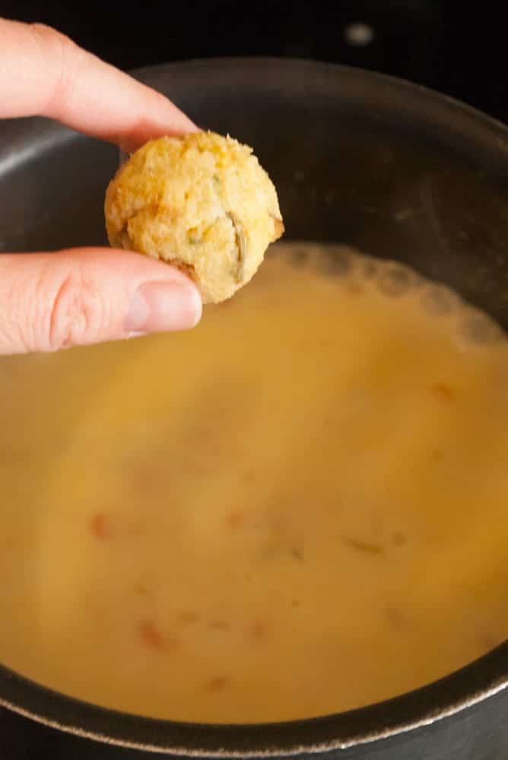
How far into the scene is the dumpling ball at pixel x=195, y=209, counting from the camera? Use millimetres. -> It's roughly 292 mm from the lens.
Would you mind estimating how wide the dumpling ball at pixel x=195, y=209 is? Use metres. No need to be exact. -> Close to 0.04 m.
